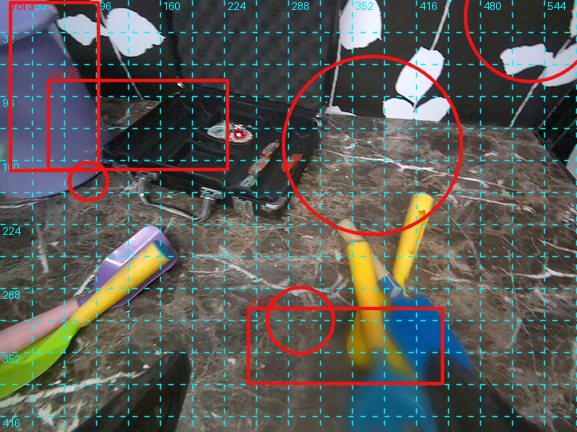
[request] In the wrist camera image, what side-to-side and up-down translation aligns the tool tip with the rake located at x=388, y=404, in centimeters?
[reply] right: 7.2 cm, then down: 13.6 cm
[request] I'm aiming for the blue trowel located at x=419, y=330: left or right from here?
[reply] right
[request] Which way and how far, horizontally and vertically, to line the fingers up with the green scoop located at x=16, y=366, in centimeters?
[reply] left: 26.1 cm, then down: 11.8 cm
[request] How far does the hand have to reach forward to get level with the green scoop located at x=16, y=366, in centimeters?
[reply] 7.7 cm
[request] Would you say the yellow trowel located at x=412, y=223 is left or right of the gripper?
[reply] right
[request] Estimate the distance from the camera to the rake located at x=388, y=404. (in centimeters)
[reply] 20.8 cm
